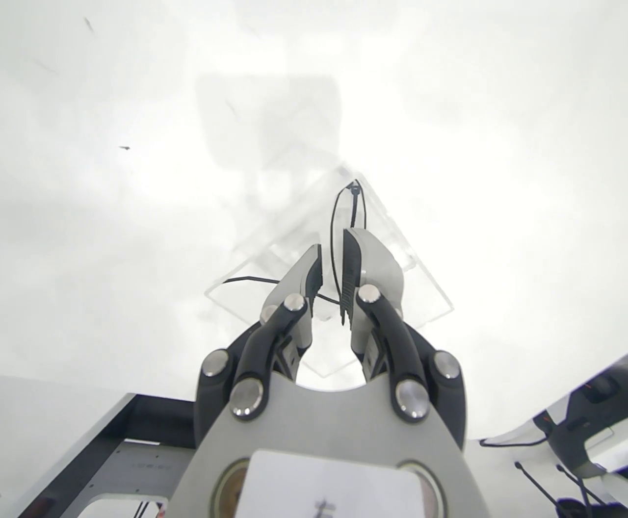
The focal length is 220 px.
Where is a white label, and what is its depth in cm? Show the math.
Pixel: (282, 484)
Edges: (244, 483), (420, 483)
Size in the image = 420 - 244 = 176 px
True size ≈ 3.3 cm
Depth = focal length * true size / size in the image = 220 * 3.3 / 176 = 4.1 cm
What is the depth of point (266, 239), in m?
0.140
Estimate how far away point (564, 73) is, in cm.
10.4
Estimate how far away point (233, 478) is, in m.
0.045
